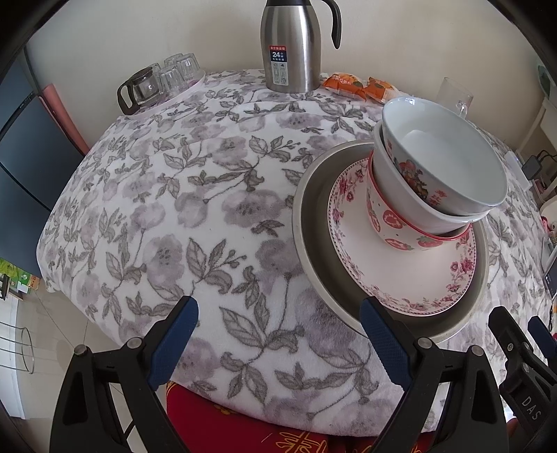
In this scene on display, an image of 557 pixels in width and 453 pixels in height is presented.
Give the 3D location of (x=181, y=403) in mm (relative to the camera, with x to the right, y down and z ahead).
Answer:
(-102, 174, 160)

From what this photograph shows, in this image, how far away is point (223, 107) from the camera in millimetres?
376

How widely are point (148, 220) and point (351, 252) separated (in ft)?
0.89

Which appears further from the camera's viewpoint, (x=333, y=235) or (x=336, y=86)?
(x=336, y=86)

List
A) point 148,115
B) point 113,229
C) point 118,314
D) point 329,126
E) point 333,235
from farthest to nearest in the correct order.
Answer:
point 148,115 → point 329,126 → point 113,229 → point 118,314 → point 333,235

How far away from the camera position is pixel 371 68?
1.292 ft

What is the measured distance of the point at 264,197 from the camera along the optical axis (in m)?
0.27

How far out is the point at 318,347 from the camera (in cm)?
19.1

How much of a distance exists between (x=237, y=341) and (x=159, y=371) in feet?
0.49

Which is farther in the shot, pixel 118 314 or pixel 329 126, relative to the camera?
pixel 329 126

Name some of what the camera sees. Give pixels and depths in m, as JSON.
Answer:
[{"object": "white fleecy tablecloth", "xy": [208, 208], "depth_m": 0.269}]

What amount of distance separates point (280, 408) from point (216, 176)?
11.96 inches

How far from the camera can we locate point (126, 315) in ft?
0.70

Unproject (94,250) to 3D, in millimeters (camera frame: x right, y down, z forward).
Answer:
(-306, 17, 258)

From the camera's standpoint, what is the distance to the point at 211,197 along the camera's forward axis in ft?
0.91

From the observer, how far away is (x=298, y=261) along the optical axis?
23.1cm

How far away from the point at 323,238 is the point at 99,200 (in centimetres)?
41.2

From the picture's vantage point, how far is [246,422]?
6.08 inches
